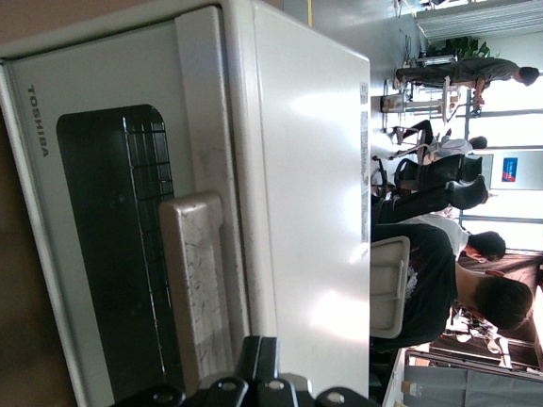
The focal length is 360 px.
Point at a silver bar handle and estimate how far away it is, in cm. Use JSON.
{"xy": [195, 284], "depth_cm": 15.4}
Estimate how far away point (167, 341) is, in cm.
21.4
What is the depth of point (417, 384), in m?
2.54
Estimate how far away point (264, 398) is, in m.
0.10
